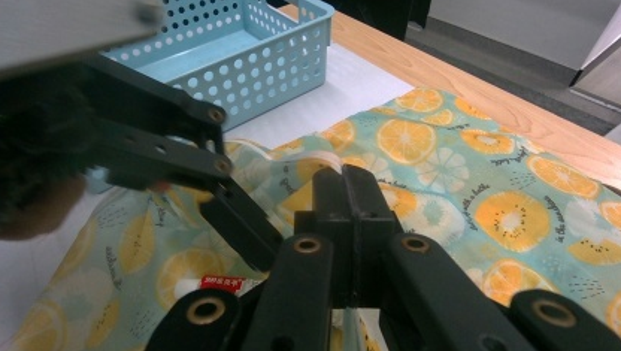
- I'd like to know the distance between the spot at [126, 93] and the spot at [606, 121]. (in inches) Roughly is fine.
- 65 inches
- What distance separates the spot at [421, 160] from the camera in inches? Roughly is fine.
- 11 inches
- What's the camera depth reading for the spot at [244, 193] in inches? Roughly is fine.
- 5 inches
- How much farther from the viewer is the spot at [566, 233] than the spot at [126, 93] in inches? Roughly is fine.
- 4 inches
